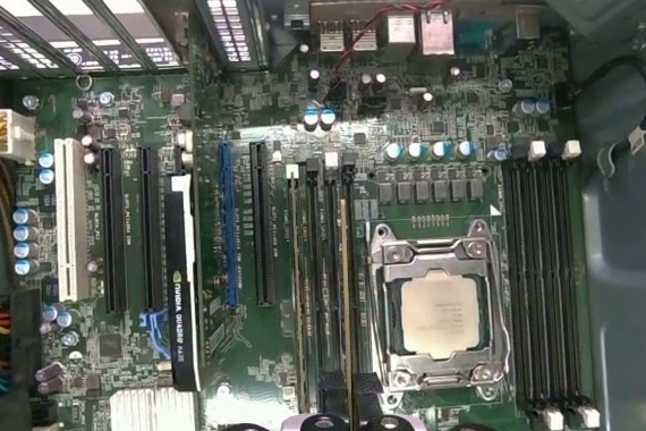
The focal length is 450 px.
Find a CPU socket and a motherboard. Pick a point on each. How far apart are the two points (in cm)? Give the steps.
CPU socket: at (439, 332), depth ≈ 24.7 cm
Motherboard: at (247, 242), depth ≈ 25.0 cm
Offset in the image plane ≈ 11.7 cm
Depth offset = 25.0 - 24.7 = 0.3 cm
Total distance = √(offset in the image plane² + depth offset²) = √(11.7² + 0.3²) = 11.7 cm
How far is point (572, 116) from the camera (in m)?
0.263
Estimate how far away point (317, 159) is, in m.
0.239
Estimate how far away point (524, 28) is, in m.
0.238
